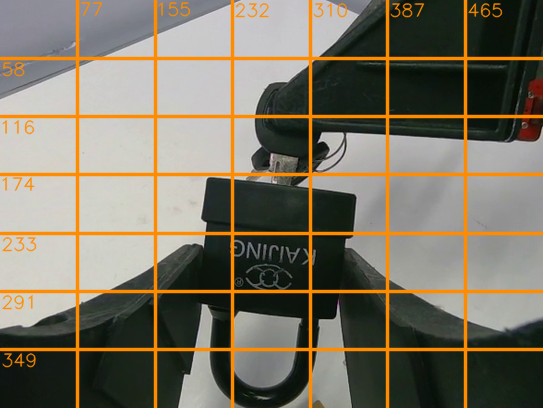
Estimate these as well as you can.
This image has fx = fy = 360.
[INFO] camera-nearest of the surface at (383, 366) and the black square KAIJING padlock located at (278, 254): the surface at (383, 366)
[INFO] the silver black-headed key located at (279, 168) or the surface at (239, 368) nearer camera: the silver black-headed key located at (279, 168)
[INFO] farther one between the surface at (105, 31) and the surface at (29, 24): the surface at (105, 31)
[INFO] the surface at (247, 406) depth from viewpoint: 14.0 centimetres
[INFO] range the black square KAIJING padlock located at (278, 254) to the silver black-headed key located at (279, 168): 3.4 centimetres
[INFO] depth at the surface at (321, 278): 13.1 centimetres
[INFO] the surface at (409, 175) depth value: 38.6 centimetres
